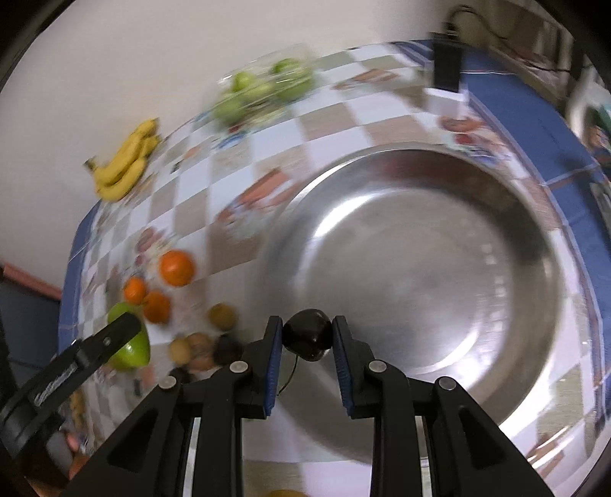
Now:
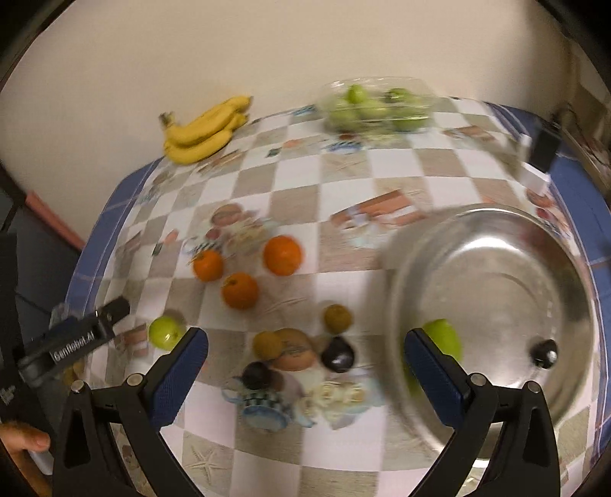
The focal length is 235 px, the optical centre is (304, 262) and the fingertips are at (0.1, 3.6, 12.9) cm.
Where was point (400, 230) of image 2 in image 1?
[276, 210]
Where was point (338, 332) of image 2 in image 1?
[226, 329]
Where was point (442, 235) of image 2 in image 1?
[309, 202]
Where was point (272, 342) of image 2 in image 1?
[183, 348]
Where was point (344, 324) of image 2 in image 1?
[228, 320]
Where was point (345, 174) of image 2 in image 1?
[230, 169]
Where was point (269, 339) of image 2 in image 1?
[181, 346]
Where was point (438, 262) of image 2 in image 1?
[314, 233]
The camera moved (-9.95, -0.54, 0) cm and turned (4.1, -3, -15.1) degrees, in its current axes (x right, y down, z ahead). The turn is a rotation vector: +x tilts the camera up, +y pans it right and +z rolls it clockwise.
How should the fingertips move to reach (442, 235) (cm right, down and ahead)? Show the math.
Match in image 1: (309, 202)
Lens distortion: too large to triangulate
Depth by eye ≈ 18.3 cm
Right of the camera ≈ 12.3 cm
Down from the camera ≈ -2.5 cm
From the fingertips = (right, down, depth) - fingertips = (12.3, -2.5, 18.3) - (0.1, 3.6, 12.9) = (12.2, -6.1, 5.4) cm
Between the fingers? no
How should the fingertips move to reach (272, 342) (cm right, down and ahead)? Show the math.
Match in image 1: (183, 348)
Lens distortion: too large to triangulate
Depth by eye ≈ 19.1 cm
Right of the camera ≈ -2.7 cm
Down from the camera ≈ 6.8 cm
From the fingertips = (right, down, depth) - fingertips = (-2.7, 6.8, 19.1) - (0.1, 3.6, 12.9) = (-2.8, 3.2, 6.2) cm
Between the fingers? no
